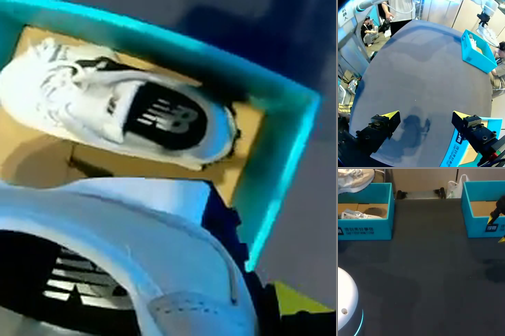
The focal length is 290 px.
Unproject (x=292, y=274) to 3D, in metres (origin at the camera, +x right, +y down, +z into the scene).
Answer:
(0.170, 0.152, 0.360)

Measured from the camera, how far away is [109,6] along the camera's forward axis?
329 millimetres

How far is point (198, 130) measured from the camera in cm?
28.8

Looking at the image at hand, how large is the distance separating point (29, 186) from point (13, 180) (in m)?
0.03

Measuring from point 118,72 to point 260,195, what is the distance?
0.16 m

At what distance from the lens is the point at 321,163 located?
0.33 m

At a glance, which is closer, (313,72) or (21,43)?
(313,72)

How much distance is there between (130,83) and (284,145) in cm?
13.7

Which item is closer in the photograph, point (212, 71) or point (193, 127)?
point (212, 71)

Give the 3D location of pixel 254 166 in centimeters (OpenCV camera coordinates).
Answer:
(9.0, -0.2, 29.3)

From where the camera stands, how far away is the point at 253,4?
307 millimetres

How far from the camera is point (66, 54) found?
0.929 ft

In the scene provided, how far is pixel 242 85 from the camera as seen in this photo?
247mm

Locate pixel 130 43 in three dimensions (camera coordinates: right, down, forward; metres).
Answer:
(-0.041, -0.114, 0.253)

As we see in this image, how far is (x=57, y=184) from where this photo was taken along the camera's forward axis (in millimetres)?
369

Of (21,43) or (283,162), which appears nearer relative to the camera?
(283,162)

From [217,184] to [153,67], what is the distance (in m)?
0.16

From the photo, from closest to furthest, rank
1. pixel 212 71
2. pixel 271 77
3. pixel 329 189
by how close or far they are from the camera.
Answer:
pixel 271 77
pixel 212 71
pixel 329 189

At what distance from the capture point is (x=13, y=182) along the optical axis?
0.38 metres

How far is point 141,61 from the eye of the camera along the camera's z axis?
33.0 centimetres

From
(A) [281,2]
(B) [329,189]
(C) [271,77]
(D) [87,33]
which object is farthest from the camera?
(B) [329,189]

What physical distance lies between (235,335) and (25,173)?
14.99 inches

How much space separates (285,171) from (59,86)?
21.9 centimetres
